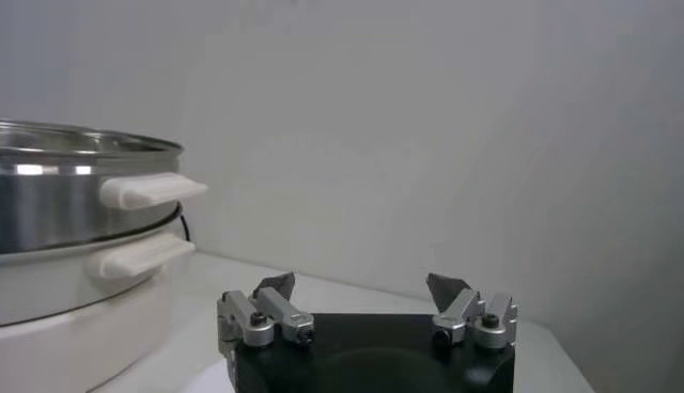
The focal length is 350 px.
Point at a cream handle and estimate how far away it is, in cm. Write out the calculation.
Position in the image: (131, 192)
Opposite edges: (99, 196), (205, 185)
Apparent size = √((205 − 99)² + (196 − 185)²) = 107 px
Physical size ≈ 9.1 cm
Depth = focal length × physical size / apparent size = 350 × 9.1 / 107 = 29.8 cm
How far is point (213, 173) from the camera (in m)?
0.640
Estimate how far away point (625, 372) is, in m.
0.553
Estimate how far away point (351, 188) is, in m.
0.590
